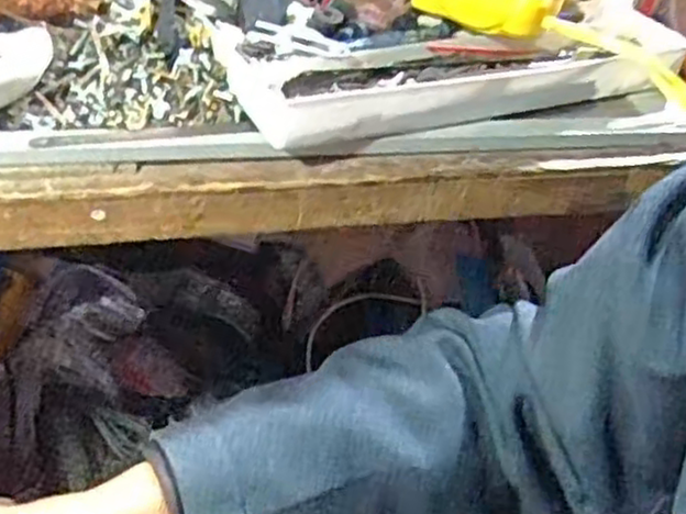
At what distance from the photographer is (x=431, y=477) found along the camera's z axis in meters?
0.37

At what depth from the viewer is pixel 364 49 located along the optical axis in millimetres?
429

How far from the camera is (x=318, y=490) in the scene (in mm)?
349

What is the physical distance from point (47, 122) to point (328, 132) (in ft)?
0.46

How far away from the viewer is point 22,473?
67.6cm

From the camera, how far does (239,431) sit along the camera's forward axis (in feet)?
1.15

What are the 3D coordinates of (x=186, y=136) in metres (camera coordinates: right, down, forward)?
(-0.079, -0.061, 0.403)

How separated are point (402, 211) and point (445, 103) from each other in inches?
2.38

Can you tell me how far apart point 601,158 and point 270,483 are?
0.24 metres

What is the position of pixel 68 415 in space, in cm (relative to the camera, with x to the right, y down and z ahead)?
(-22.3, 12.8, 66.8)

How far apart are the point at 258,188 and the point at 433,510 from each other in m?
0.17

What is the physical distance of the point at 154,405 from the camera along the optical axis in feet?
2.29

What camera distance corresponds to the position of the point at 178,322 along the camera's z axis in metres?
0.74

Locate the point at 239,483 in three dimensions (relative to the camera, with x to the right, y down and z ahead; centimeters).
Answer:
(-4.2, 9.2, 33.7)

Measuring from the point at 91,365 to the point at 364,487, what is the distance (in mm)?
397

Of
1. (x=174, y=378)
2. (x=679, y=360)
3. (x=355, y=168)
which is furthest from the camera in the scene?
(x=174, y=378)

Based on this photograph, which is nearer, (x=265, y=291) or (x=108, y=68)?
(x=108, y=68)

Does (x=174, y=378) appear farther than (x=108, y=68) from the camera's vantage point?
Yes

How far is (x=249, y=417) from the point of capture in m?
0.36

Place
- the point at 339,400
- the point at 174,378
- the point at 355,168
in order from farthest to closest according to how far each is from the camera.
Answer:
1. the point at 174,378
2. the point at 355,168
3. the point at 339,400

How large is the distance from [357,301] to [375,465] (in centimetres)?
38.3

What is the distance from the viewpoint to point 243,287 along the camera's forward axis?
73.2 cm
